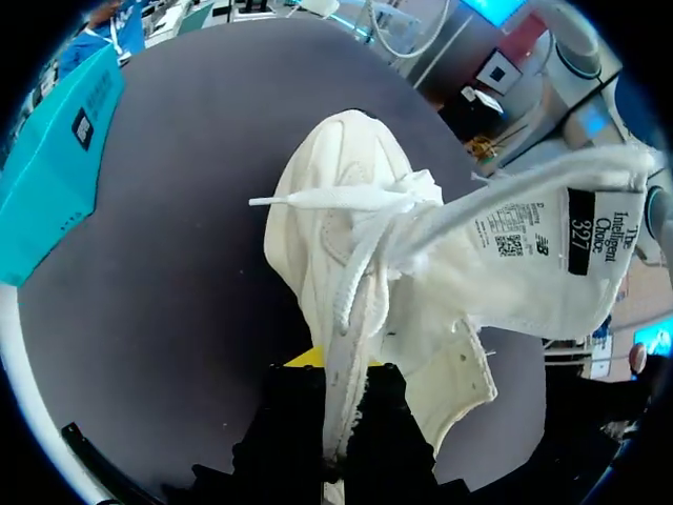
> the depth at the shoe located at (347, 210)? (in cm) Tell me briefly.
The estimated depth of the shoe located at (347, 210) from the camera is 8.5 cm.
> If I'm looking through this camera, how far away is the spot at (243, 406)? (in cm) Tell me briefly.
From the viewpoint of this photo, the spot at (243, 406) is 16.5 cm away.
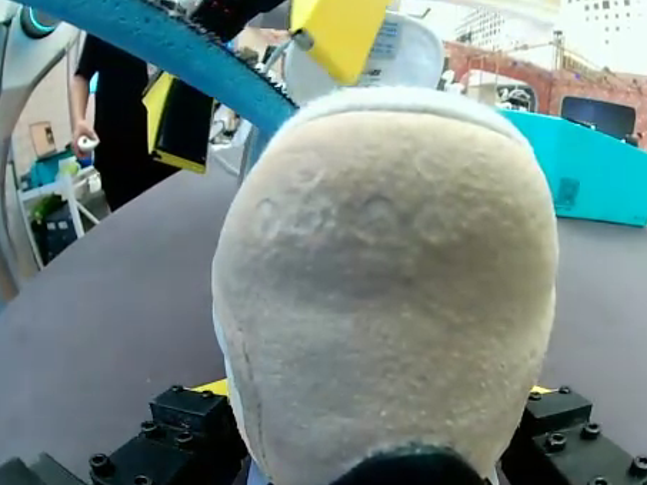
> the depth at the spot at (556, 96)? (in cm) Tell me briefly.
The estimated depth of the spot at (556, 96) from the camera is 408.7 cm.
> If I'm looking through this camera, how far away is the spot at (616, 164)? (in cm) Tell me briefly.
From the viewpoint of this photo, the spot at (616, 164) is 28.0 cm away.
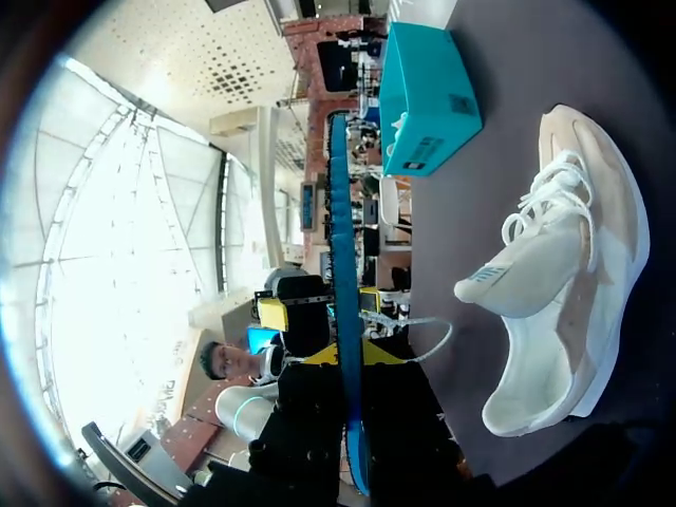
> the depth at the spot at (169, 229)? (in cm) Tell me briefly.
The estimated depth of the spot at (169, 229) from the camera is 542.0 cm.
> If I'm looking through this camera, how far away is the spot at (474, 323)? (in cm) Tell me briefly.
From the viewpoint of this photo, the spot at (474, 323) is 37.1 cm away.
